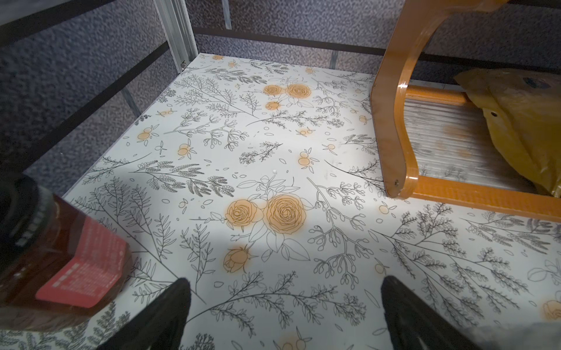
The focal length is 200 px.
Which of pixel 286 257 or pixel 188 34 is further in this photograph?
pixel 188 34

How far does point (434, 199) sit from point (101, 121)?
0.410 metres

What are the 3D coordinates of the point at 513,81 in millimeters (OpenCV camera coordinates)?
(305, -116, 261)

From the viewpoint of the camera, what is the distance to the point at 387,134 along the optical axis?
218 millimetres

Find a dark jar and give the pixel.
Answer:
[46, 243]

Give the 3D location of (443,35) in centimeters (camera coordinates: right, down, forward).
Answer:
(26.6, -21.5, 32.7)

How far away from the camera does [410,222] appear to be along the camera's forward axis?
18.4cm

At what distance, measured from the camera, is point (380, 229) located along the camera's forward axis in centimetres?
17.9

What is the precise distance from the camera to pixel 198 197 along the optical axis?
19.0cm

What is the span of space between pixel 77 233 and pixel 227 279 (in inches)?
3.67

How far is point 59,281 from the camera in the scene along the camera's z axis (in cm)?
9.8

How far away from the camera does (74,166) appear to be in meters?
0.247

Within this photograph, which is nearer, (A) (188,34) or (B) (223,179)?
(B) (223,179)

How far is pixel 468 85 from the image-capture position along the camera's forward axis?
281 mm

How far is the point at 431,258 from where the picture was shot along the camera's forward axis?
0.166 metres

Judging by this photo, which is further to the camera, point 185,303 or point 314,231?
point 314,231

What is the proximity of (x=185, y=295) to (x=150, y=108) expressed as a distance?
0.266m

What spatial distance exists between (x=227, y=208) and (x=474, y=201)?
0.222m
